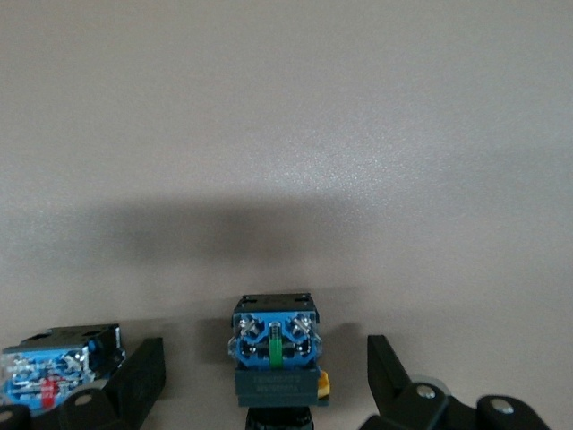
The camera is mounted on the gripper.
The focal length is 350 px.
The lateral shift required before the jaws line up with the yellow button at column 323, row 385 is 2.5 cm to the right.
